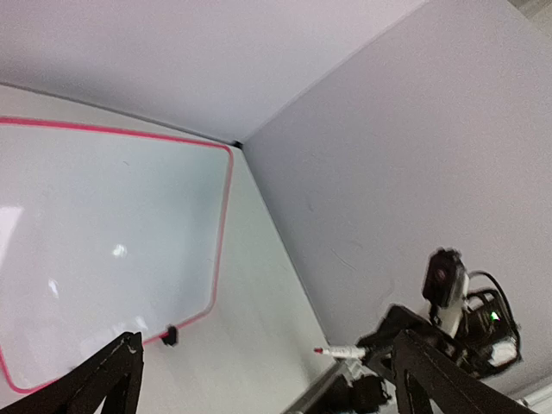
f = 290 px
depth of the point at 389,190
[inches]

27.9 inches

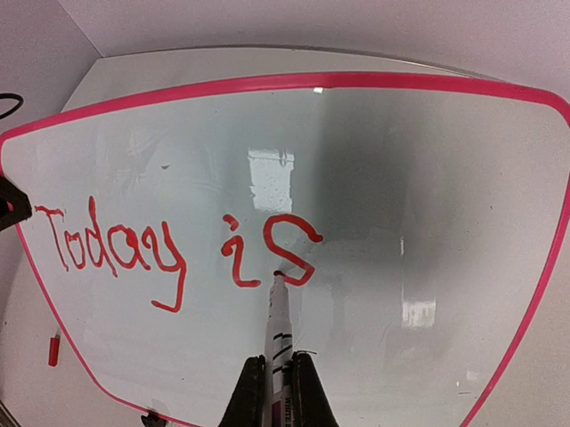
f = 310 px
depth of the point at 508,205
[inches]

4.1 inches

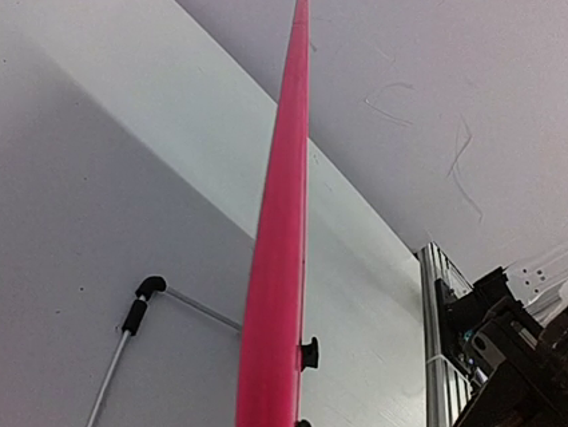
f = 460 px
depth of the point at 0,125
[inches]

11.8 inches

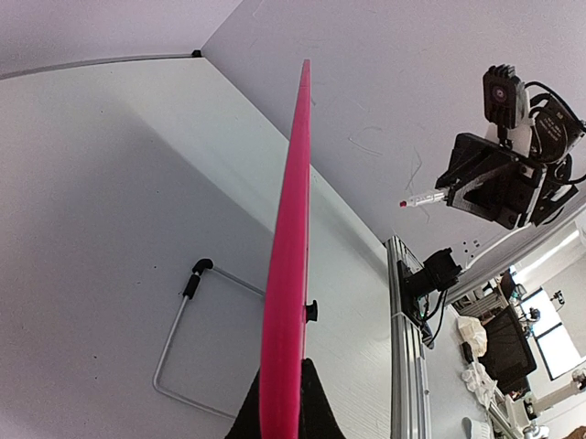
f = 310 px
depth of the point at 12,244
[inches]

7.2 inches

